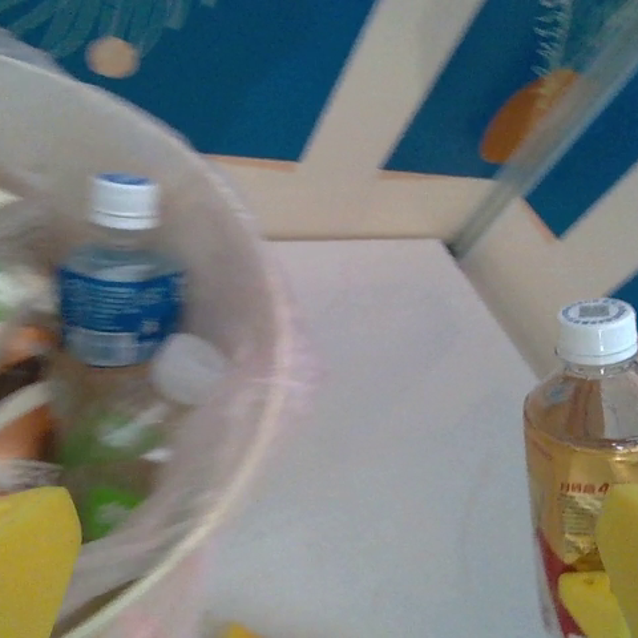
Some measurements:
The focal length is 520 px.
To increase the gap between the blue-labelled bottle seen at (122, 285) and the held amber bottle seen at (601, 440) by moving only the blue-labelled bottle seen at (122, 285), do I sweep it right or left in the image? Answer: left
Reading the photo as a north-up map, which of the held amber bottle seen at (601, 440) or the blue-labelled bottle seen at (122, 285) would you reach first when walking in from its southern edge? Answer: the held amber bottle
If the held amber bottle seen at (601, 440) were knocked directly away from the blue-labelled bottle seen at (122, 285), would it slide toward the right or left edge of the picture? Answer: right
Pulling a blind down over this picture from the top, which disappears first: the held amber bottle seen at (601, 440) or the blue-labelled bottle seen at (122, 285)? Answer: the blue-labelled bottle
